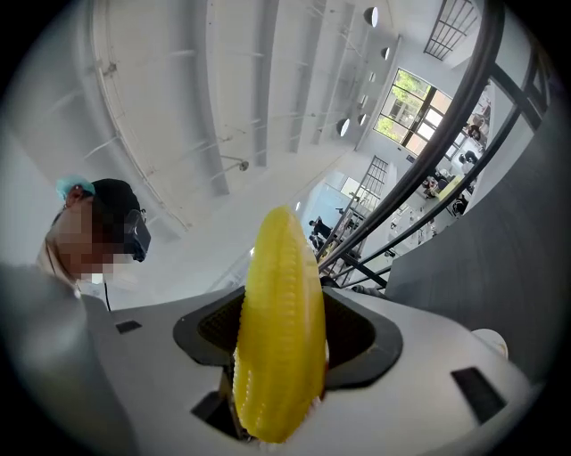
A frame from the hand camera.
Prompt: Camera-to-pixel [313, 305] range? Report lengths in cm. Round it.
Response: 7

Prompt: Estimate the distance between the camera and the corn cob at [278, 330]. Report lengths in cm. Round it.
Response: 6

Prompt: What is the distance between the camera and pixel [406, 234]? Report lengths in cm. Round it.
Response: 54

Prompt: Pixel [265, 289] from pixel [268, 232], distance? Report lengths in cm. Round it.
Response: 4

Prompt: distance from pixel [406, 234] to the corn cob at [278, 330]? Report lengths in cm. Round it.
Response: 78

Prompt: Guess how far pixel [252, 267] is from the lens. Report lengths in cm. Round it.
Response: 8

